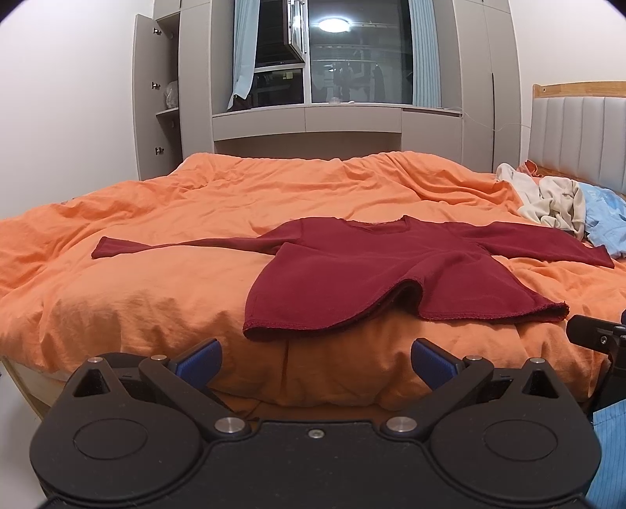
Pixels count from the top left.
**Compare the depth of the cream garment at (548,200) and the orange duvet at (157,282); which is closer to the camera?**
The orange duvet, it seems.

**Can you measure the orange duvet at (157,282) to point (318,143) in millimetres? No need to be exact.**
Somewhere around 2004 millimetres.

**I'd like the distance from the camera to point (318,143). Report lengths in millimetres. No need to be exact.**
Around 2043 millimetres.

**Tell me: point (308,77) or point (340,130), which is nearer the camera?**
Should be point (340,130).

